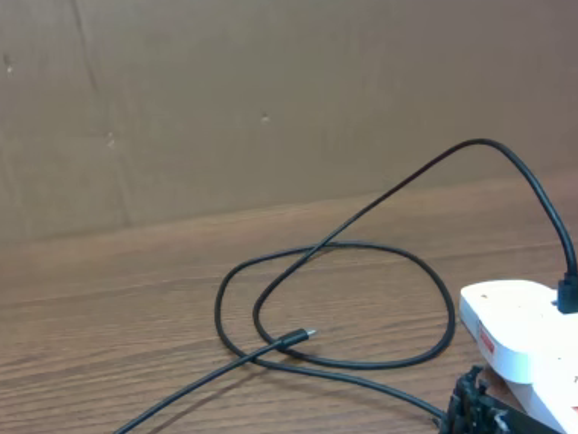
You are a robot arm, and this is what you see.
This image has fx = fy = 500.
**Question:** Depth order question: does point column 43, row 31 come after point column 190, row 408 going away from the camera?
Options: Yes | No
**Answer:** Yes

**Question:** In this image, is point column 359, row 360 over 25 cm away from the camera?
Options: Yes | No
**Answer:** Yes

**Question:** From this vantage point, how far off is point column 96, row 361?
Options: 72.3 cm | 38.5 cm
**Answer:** 38.5 cm

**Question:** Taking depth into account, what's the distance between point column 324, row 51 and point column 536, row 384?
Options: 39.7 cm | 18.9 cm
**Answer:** 39.7 cm

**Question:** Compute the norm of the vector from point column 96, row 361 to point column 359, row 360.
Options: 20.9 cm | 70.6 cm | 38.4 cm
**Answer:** 20.9 cm

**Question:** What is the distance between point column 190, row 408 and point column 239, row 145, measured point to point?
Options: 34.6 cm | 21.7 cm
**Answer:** 34.6 cm

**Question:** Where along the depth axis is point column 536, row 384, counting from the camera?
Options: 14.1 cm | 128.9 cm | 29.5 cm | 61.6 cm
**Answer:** 29.5 cm

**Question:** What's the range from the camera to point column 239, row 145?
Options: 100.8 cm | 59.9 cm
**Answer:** 59.9 cm

